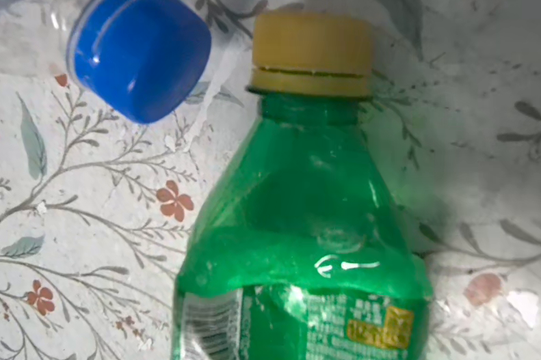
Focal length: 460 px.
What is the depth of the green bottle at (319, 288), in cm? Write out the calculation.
True size ≈ 6.0 cm
Edge pixels: (177, 282), (431, 293)
Apparent size = √((431 − 177)² + (293 − 282)²) = 254 px
Depth = focal length × true size ÷ apparent size = 460 × 6.0 ÷ 254 = 10.9 cm
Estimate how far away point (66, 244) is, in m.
0.185
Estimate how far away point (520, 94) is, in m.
0.115
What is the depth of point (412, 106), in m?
0.125
